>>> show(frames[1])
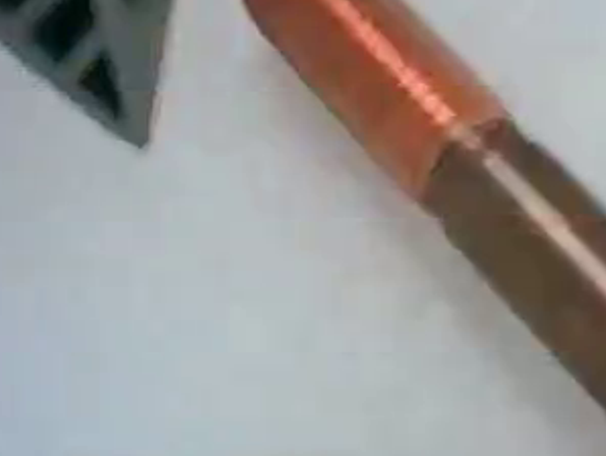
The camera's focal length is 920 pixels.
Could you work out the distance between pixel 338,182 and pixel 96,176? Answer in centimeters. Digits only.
4.3
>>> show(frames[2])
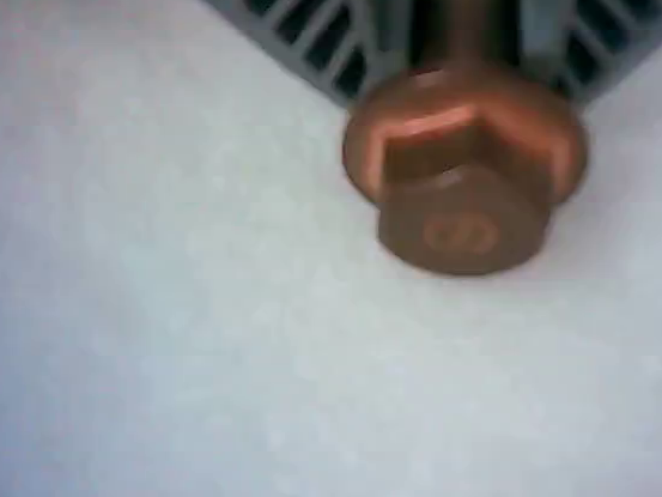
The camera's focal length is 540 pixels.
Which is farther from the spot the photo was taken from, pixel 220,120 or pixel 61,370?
pixel 61,370
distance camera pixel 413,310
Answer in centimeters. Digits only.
13.9
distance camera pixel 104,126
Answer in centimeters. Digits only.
10.9
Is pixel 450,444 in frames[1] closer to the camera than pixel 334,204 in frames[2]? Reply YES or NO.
NO
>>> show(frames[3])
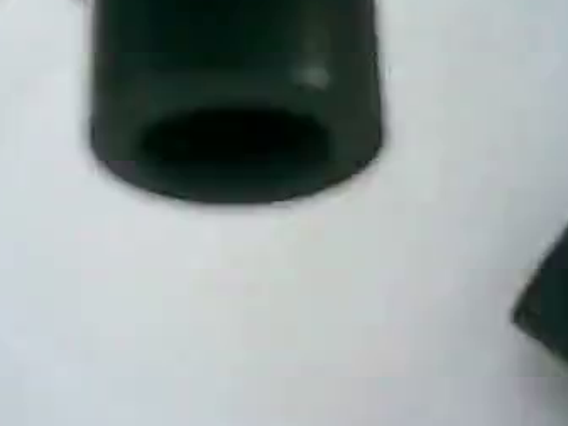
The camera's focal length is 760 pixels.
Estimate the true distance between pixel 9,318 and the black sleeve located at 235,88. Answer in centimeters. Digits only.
21.7
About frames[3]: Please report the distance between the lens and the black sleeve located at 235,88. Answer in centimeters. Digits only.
4.9
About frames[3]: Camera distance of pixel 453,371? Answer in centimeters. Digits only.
26.4
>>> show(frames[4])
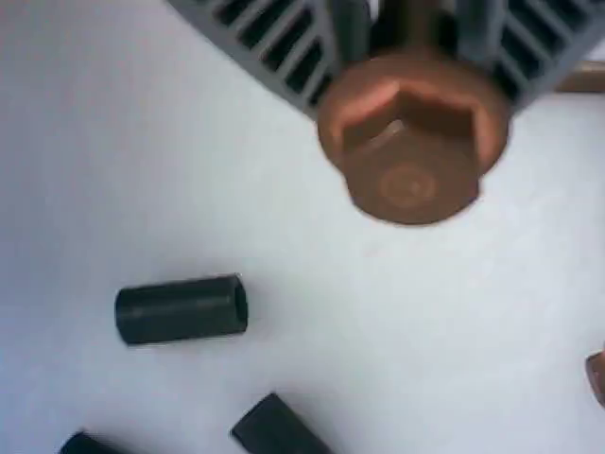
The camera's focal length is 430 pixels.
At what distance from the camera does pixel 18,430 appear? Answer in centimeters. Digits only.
26.1
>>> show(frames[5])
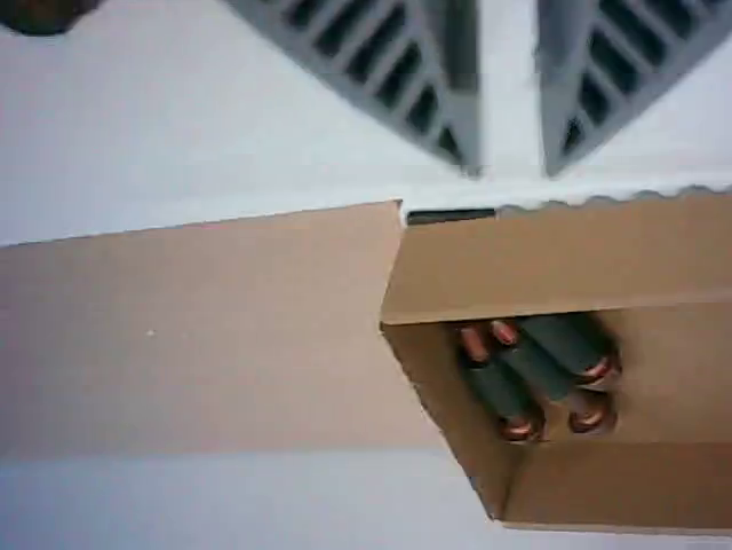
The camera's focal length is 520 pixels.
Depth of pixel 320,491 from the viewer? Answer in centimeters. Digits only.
25.9
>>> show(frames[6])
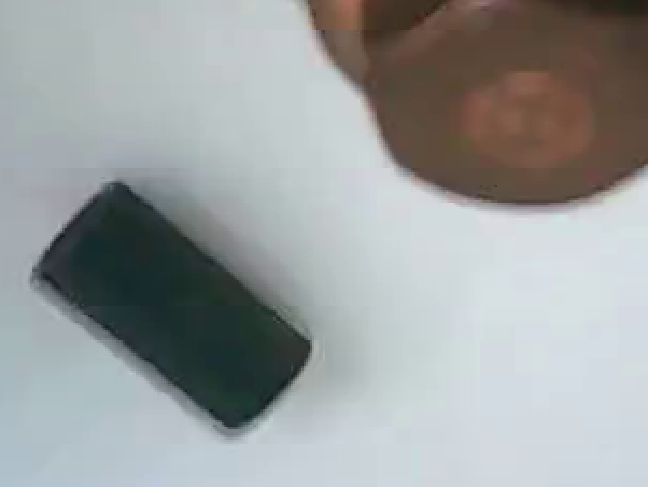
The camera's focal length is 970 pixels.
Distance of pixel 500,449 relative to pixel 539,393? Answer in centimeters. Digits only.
1.9
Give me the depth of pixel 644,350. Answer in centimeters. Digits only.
26.9
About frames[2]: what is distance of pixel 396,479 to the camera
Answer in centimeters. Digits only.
16.7
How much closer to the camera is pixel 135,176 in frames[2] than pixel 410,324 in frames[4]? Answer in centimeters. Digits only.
15.2
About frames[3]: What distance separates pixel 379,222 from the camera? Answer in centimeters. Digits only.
24.9
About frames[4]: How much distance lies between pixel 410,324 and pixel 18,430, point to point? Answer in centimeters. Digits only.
25.1
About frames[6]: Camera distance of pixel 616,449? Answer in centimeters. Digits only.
25.9
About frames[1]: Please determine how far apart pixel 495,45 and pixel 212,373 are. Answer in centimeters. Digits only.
8.1
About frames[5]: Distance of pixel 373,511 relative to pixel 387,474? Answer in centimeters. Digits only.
2.0
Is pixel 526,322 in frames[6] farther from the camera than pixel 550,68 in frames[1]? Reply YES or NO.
YES
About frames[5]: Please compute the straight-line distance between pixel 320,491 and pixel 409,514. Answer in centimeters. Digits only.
4.5
